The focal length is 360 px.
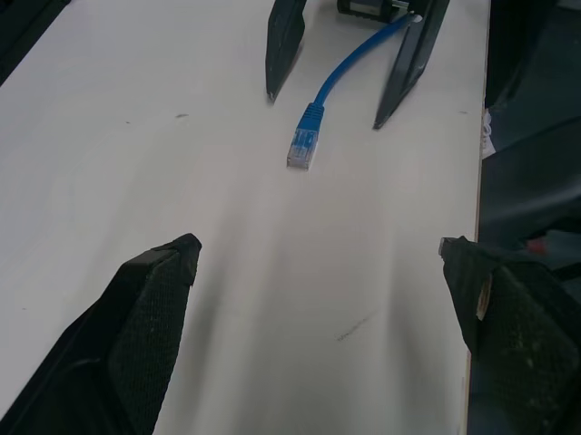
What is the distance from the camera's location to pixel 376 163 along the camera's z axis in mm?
184

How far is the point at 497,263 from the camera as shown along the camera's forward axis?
75 mm

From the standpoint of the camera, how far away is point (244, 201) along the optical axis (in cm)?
17.9

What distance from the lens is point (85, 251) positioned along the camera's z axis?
0.171 m

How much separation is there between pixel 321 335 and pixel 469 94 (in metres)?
0.159

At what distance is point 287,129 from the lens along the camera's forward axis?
0.199 meters

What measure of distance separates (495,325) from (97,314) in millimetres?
79

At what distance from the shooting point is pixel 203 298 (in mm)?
156

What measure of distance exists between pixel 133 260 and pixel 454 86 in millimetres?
200

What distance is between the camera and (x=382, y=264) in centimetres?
15.8

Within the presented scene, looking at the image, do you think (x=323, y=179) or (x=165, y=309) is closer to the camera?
(x=165, y=309)

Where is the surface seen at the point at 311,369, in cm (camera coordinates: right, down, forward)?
(0.8, 5.9, 13.9)

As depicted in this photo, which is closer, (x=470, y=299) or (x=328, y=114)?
(x=470, y=299)

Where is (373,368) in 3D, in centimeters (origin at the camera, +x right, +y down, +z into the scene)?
(3.2, 5.8, 13.8)

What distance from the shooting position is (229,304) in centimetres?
15.4

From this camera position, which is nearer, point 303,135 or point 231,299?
point 231,299

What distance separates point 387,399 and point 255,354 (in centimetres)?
5.3

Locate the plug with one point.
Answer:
[304,145]
